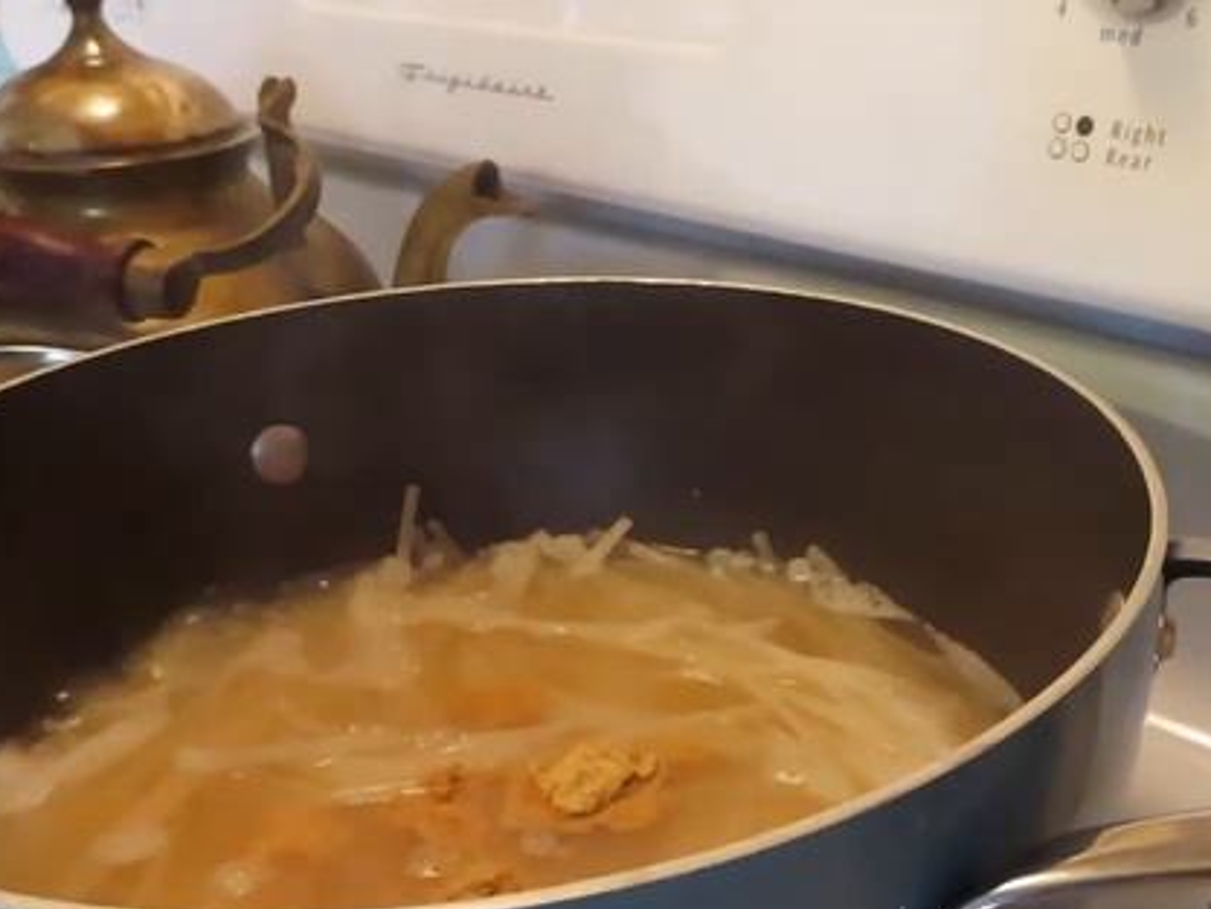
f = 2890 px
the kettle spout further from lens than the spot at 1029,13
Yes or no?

yes

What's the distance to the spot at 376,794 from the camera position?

80.5 cm

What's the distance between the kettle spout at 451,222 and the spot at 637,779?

22.4 cm

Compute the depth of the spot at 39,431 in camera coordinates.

84.9 cm

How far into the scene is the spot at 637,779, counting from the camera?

79.2 cm

